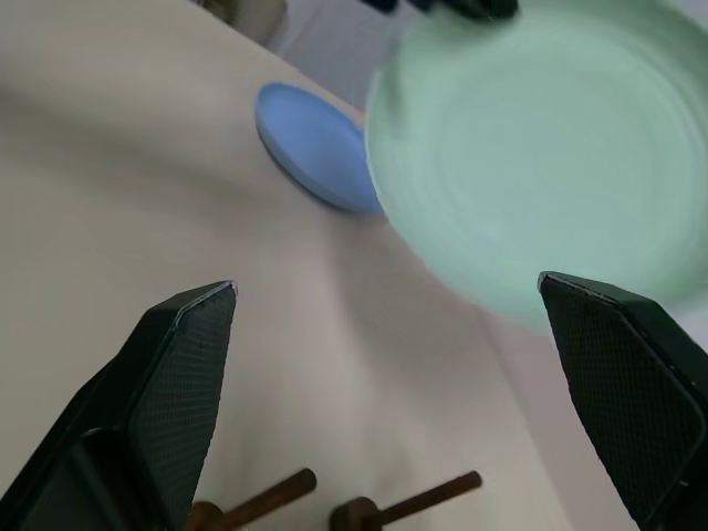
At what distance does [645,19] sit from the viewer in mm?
224

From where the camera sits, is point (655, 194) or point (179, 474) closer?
point (179, 474)

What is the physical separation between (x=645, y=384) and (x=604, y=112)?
8.60 inches

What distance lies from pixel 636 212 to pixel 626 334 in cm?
18.9

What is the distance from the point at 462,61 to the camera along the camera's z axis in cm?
24.3

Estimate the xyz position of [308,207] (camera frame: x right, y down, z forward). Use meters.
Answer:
(-0.038, -0.057, 0.419)

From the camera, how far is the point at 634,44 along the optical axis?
0.228 metres

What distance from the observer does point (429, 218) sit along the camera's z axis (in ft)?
0.790

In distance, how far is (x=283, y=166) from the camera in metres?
0.415

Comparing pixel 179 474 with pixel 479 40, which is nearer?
pixel 179 474

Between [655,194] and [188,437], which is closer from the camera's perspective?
[188,437]

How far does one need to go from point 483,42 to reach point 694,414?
0.232 metres

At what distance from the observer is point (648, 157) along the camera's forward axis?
226mm

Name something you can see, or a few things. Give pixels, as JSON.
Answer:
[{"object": "blue plate", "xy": [314, 145]}]

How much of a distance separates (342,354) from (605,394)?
257 mm

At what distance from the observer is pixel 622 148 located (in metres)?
0.230

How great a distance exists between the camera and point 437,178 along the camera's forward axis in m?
0.246

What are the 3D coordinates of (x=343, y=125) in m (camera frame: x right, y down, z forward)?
(-0.005, -0.173, 0.534)
